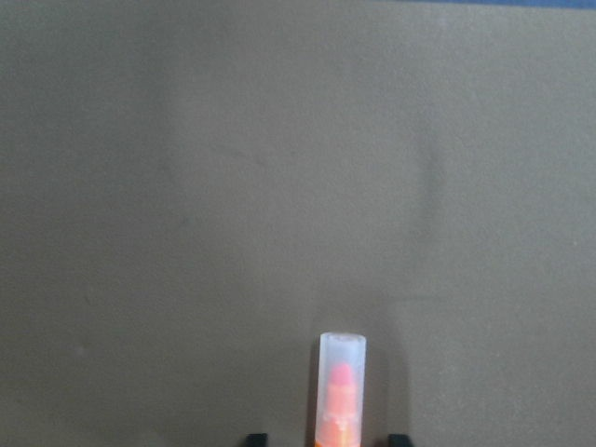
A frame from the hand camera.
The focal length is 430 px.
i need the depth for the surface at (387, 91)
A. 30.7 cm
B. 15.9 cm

B. 15.9 cm

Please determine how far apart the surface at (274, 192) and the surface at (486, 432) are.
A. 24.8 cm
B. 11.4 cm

B. 11.4 cm

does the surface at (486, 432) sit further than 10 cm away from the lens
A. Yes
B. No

A. Yes

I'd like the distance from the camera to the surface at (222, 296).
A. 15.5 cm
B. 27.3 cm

A. 15.5 cm

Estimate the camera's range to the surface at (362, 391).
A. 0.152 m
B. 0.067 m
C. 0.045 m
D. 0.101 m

A. 0.152 m

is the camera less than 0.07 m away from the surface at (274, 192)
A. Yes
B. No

B. No

